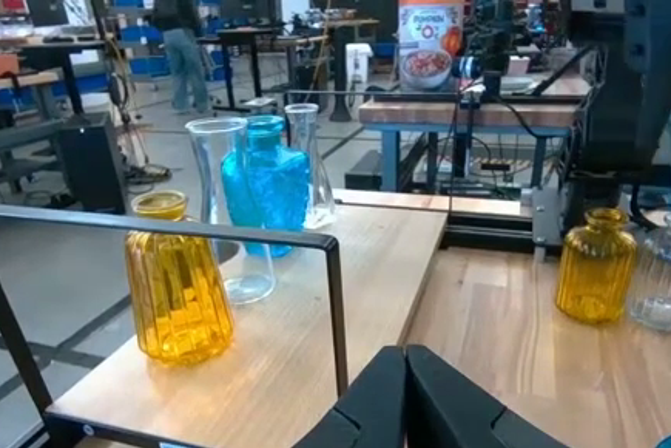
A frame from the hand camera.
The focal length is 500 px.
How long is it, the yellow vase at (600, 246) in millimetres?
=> 103 millimeters
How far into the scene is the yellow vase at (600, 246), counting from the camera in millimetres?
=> 436 millimeters
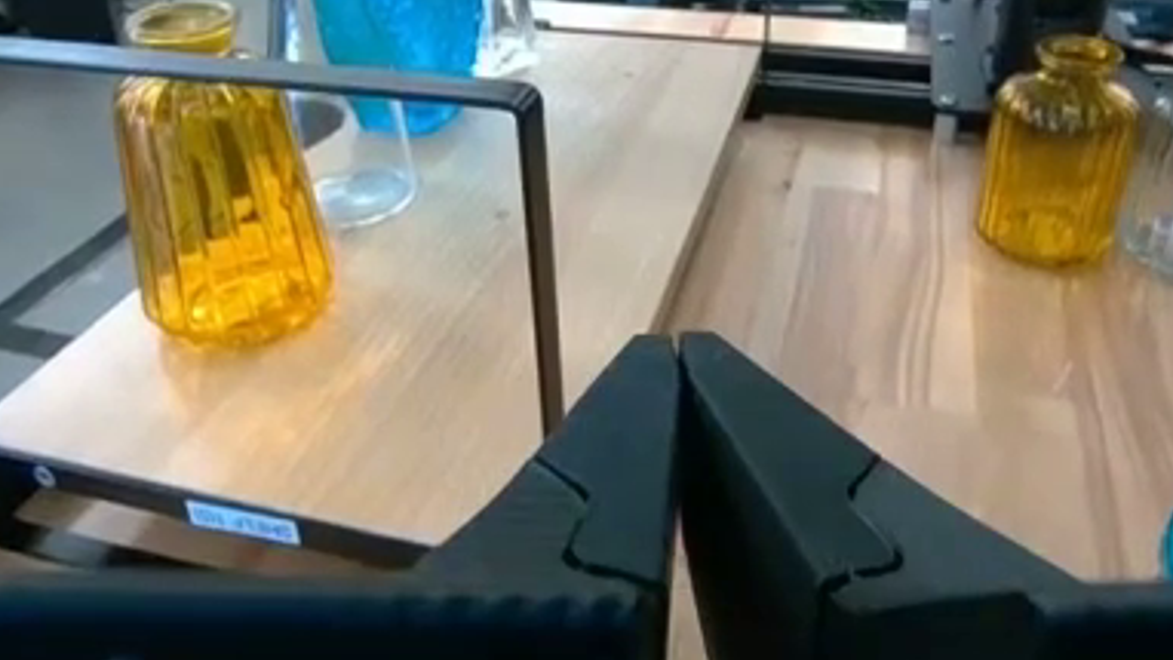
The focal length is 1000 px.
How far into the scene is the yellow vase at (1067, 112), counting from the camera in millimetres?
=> 436 millimeters
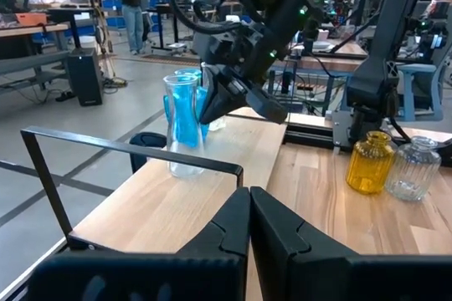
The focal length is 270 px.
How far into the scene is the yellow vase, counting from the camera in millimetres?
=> 431 millimeters
